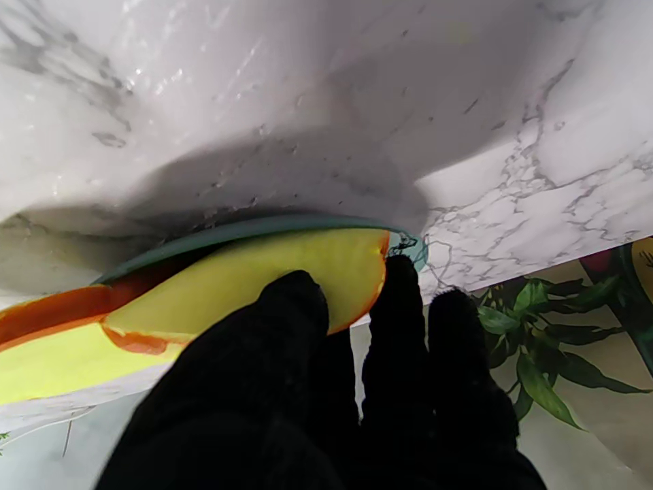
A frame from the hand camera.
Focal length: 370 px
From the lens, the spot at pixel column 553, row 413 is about 57.1 cm away.
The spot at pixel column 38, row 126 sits 8.9 cm from the camera.
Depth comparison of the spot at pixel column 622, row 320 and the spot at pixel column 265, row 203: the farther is the spot at pixel column 622, row 320.
